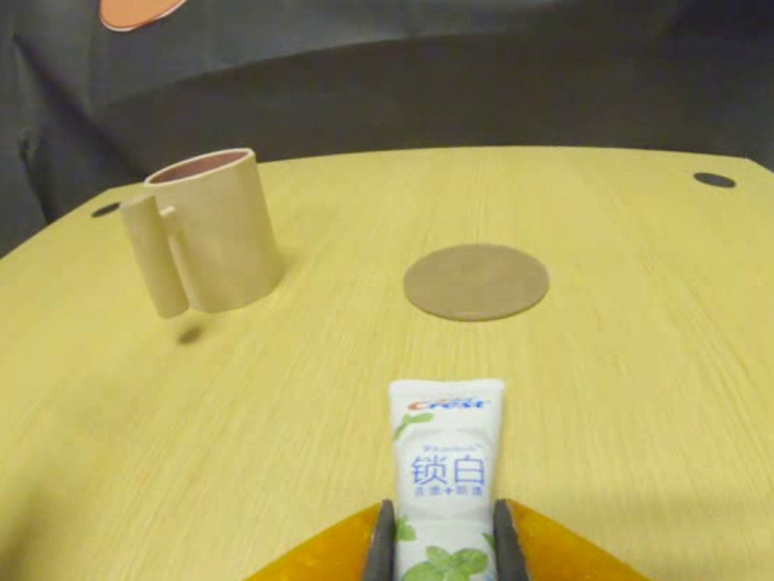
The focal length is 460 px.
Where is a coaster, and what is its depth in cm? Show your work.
Position in the image: (474, 281)
Edges: (403, 288), (549, 277)
Apparent size = √((549 - 403)² + (288 - 277)²) = 146 px
Physical size ≈ 9.5 cm
Distance = focal length × physical size / apparent size = 460 × 9.5 / 146 = 29.9 cm
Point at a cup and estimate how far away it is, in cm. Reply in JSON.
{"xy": [207, 229], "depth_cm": 24.9}
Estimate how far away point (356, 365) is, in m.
0.228
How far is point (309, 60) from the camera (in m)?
0.523
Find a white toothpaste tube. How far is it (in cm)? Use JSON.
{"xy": [444, 453], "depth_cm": 14.3}
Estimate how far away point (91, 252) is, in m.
0.397
